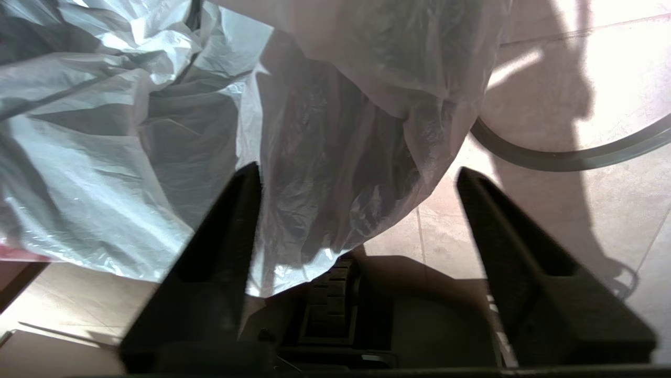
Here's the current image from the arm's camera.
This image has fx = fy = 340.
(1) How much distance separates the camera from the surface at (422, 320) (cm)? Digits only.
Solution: 52.4
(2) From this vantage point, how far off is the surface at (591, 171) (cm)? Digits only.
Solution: 38.4
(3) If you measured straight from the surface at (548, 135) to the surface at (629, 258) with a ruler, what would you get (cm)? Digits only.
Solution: 25.5
